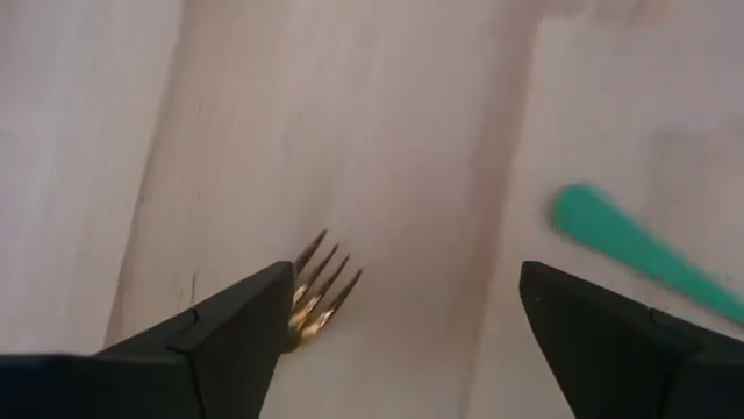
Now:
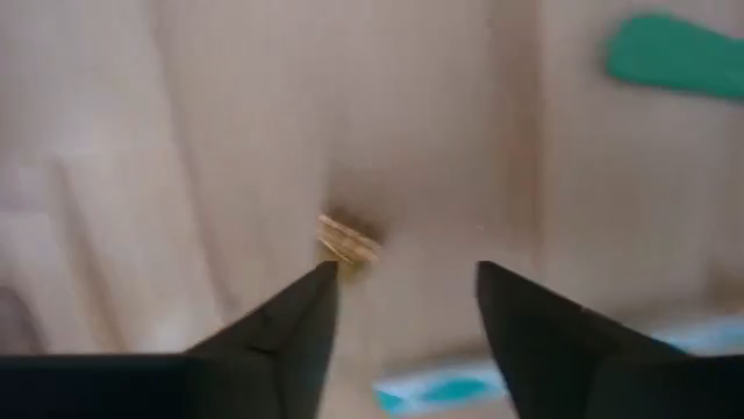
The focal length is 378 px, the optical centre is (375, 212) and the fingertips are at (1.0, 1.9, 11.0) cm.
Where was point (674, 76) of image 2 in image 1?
[599, 240]
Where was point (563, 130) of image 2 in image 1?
[512, 261]
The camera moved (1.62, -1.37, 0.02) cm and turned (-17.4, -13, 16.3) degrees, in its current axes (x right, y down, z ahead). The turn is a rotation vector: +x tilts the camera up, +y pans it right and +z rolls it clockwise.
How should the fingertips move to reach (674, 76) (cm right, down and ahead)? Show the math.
Same point in image 1: (599, 240)
Lens distortion: small
With the camera's turn undone = (599, 240) rotated by (17.4, 13, -16.3) degrees = (733, 22)
Parallax in x = 733 - 674 = 59 px
Pixels from centre = 733 - 375 = 358 px
Depth = (focal length · move right - pixels from centre · move ahead) / parallax = (378 · 1.62 - 358 · 0.02) / 59 = (612.36 - 7.16) / 59 = 605.2 / 59 = 10.3 cm
Right of the camera ≈ 8.3 cm
Down from the camera ≈ -3.8 cm
Offset = (right, down, depth) - fingertips = (8.3, -3.8, 10.3) - (1.0, 1.9, 11.0) = (7.3, -5.7, -0.7) cm
Would closing now pinch that exact spot? no
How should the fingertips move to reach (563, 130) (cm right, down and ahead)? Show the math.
Same point in image 1: (512, 261)
Lens distortion: small
With the camera's turn undone = (512, 261) rotated by (17.4, 13, -16.3) degrees = (616, 85)
Parallax in x = 616 - 563 = 53 px
Pixels from centre = 616 - 375 = 241 px
Depth = (focal length · move right - pixels from centre · move ahead) / parallax = (378 · 1.62 - 241 · 0.02) / 53 = (612.36 - 4.82) / 53 = 607.54 / 53 = 11.5 cm
Right of the camera = (x - centre x) · depth / focal length = (563 - 375) · 11.5 / 378 = 5.7 cm
Down from the camera = (y - centre y) · depth / focal length = (130 - 212) · 11.5 / 378 = -2.5 cm
Offset = (right, down, depth) - fingertips = (5.7, -2.5, 11.5) - (1.0, 1.9, 11.0) = (4.7, -4.4, 0.5) cm
Would closing now pinch that exact spot? no
